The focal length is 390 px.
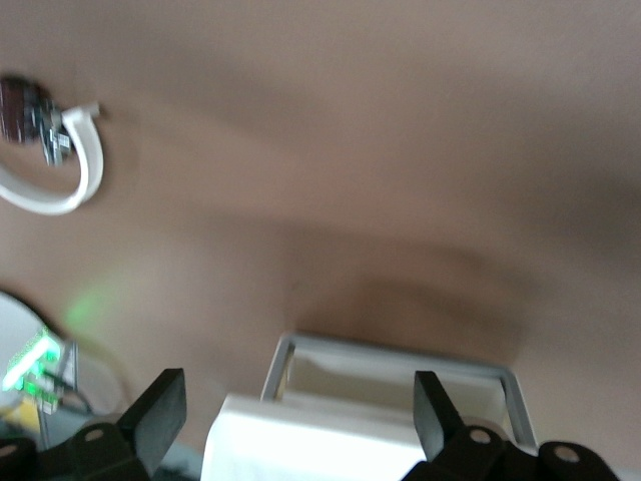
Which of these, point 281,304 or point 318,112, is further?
point 281,304

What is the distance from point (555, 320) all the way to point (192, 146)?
0.415 meters

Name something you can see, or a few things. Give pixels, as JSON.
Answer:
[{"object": "white open ring", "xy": [60, 180]}]

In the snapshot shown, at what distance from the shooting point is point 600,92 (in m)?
0.287

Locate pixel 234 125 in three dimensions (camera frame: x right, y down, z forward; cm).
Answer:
(-8.2, -10.9, 35.6)

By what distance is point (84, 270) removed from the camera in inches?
19.98

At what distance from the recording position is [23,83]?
1.194ft

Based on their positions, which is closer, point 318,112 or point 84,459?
point 84,459

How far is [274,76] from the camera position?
32.5cm

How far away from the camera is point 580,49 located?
0.900 ft

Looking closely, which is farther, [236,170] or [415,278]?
[415,278]

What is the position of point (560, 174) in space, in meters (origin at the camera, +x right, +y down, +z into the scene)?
(0.200, -0.059, 0.325)

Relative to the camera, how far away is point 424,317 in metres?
0.443

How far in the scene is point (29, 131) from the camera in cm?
38.0

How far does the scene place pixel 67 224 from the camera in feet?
1.534

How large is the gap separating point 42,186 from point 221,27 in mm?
295

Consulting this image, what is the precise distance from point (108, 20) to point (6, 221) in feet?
1.035

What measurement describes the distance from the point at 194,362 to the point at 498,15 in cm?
55.3
